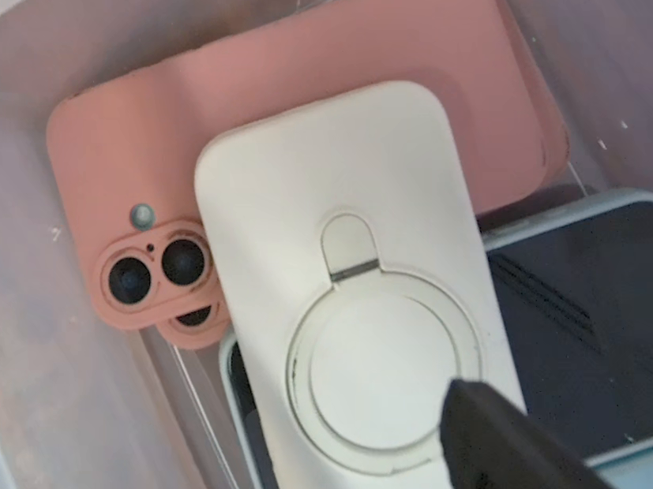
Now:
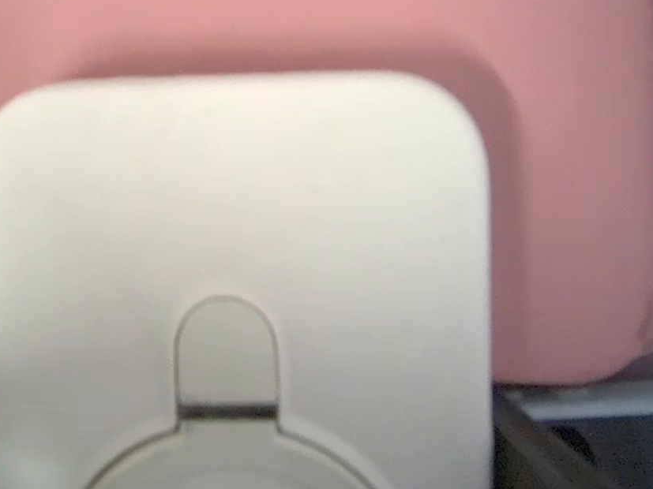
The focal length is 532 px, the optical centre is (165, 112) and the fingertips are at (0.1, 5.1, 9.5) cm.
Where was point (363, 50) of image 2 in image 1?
[368, 74]
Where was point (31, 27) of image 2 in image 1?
[192, 111]
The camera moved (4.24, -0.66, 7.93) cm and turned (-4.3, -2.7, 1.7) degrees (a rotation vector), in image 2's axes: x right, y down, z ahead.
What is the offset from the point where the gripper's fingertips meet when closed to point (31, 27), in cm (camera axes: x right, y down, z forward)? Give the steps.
Same point in image 1: (192, 111)
Lens distortion: small
Corrected for the turn = (192, 111) rotated by (4.3, 2.7, -1.7) degrees = (217, 70)
Disparity in x = 217 - 31 = 186 px
Pixels from centre = 217 - 165 = 52 px
Depth = (focal length · move right - pixels from centre · move ahead) / disparity = (532 · 4.24 - 52 · 7.93) / 186 = (2255.68 - 412.36) / 186 = 1843.32 / 186 = 9.9 cm
Right of the camera = (x - centre x) · depth / focal length = (31 - 165) · 9.9 / 532 = -2.5 cm
Down from the camera = (y - centre y) · depth / focal length = (27 - 112) · 9.9 / 532 = -1.6 cm
From the fingertips = (right, down, depth) - fingertips = (-2.5, -1.6, 9.9) - (0.1, 5.1, 9.5) = (-2.6, -6.7, 0.4) cm
Between the fingers? no
